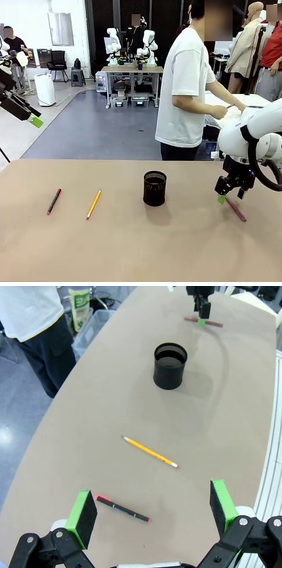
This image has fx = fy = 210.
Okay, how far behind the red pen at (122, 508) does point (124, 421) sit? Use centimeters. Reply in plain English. Relative to the camera, point (124, 421) is deeper than the red pen at (122, 508) by 9.0 cm.
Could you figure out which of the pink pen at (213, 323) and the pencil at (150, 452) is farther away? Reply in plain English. Of the pink pen at (213, 323) and the pencil at (150, 452), the one with the larger depth is the pink pen.
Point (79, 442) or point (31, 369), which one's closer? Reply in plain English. For point (31, 369) versus point (79, 442), closer to the camera is point (79, 442).
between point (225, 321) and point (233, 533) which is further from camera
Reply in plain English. Measured from the camera, the farther of point (225, 321) and point (233, 533) is point (225, 321).
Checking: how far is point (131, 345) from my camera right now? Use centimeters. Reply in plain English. The camera is separated from point (131, 345) by 64.0 cm.
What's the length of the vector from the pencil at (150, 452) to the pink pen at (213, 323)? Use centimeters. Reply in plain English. The pencil at (150, 452) and the pink pen at (213, 323) sit about 51.4 cm from each other.
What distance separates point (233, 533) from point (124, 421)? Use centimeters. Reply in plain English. The distance from point (233, 533) to point (124, 421) is 47.4 cm.
